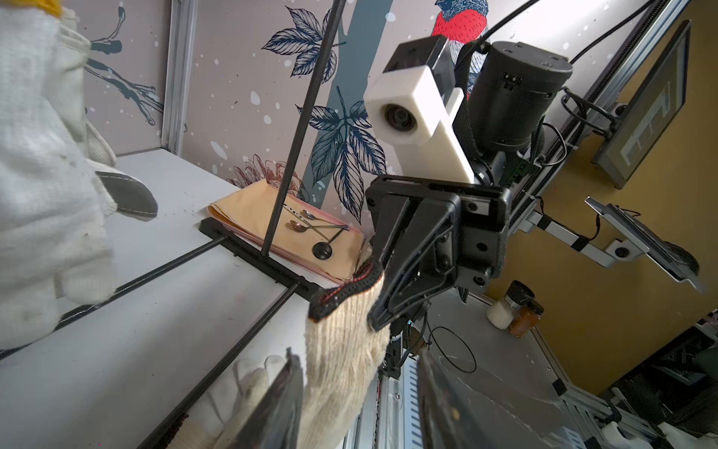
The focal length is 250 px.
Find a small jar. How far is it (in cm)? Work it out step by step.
Position in the image: (524, 321)
Endpoints: (515, 336), (538, 302)
Apparent span = √((538 - 515)² + (336 - 302)²) = 41 px
Physical span ≈ 11.1 cm
Depth = focal length × physical span / apparent span = 250 × 11.1 / 41 = 67.7 cm
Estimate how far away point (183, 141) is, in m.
0.815
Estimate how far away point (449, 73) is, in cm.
13.6
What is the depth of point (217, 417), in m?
0.307
